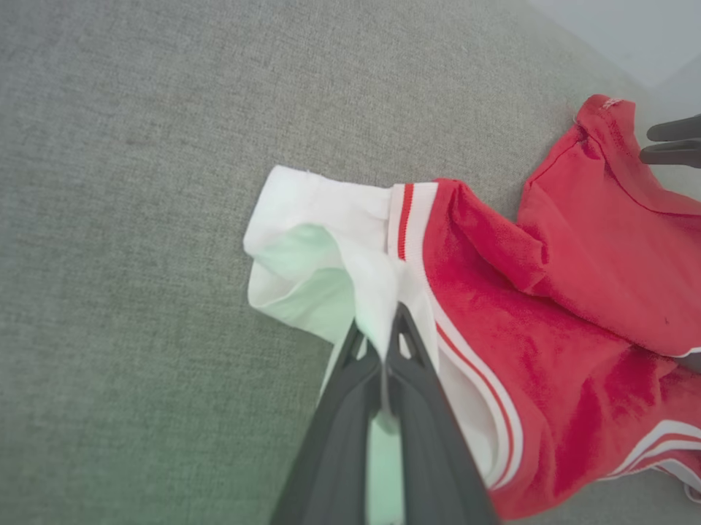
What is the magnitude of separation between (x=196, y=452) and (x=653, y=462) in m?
0.201

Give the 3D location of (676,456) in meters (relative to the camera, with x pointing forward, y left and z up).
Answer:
(0.162, -0.164, -0.099)

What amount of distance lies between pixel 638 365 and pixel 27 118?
11.08 inches

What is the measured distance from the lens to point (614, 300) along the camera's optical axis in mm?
162

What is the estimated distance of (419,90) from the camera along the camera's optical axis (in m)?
0.181

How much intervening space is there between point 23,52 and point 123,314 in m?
0.098

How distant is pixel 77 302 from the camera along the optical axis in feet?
0.376

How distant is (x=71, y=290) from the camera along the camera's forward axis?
11.5 cm

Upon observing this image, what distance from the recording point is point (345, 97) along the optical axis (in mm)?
164

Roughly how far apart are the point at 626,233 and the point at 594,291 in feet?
0.279

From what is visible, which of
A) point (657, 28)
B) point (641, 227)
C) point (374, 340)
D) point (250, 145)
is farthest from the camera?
point (657, 28)

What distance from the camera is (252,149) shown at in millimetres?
142

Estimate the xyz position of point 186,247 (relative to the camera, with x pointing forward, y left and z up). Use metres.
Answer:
(0.127, 0.055, 0.005)

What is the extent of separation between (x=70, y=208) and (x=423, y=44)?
7.28 inches

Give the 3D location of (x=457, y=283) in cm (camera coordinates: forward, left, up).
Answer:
(15.0, -4.6, -0.9)

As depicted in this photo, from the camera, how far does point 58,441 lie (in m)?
0.107

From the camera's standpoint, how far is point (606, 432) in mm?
143

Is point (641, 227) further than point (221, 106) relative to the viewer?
Yes

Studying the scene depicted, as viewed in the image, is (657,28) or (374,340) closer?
(374,340)

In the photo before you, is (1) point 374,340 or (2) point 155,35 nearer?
(1) point 374,340

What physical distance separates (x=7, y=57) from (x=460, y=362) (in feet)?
0.604

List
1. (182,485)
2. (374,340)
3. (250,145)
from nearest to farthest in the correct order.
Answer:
(374,340) → (182,485) → (250,145)

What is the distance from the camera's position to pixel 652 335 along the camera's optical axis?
17.0 centimetres
